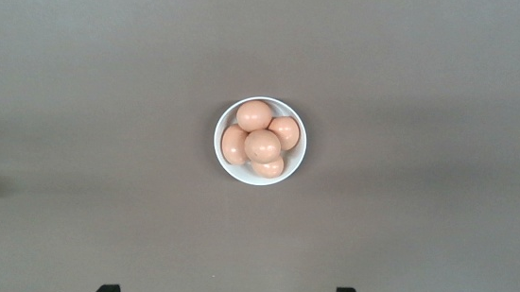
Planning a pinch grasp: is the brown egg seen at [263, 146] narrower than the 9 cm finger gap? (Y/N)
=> Y
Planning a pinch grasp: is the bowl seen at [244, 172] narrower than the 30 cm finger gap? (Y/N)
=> Y
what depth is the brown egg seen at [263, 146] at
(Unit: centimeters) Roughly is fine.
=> about 44 cm
